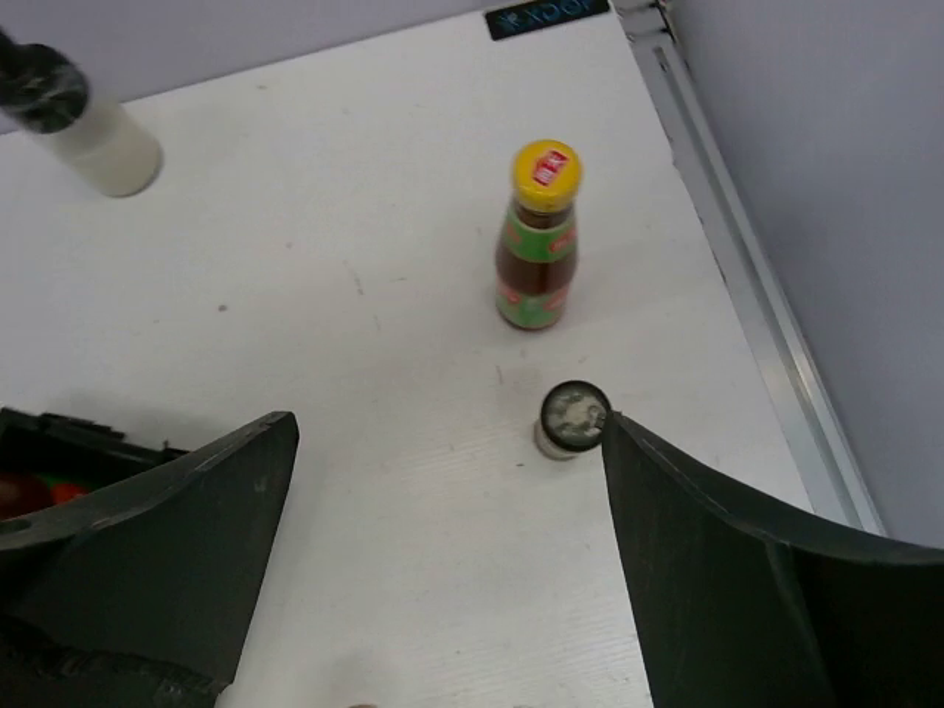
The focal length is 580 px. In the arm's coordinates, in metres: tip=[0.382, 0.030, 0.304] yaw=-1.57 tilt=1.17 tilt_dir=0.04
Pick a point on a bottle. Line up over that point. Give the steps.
Bottle: pixel (536, 254)
Where the gripper would land: (492, 493)
Error right in the picture: about 0.029 m
Error up in the picture: about 0.120 m
Picture right, in the arm's axes = (cos(yaw), sin(yaw)) = (cos(-1.57), sin(-1.57)) = (0.001, -1.000)
Picture up, in the arm's axes = (-sin(yaw), cos(yaw)) = (1.000, 0.001)
Move = error right * picture right + error up * picture up = 0.029 * (0.001, -1.000) + 0.120 * (1.000, 0.001) = (0.120, -0.029) m
Target = tip + move = (0.382, 0.030) + (0.120, -0.029) = (0.502, 0.001) m
Length of the move = sqrt(0.120^2 + (-0.029)^2) = 0.123 m
Lined up before the move (within 0.02 m)? 0.123 >= 0.02, so no
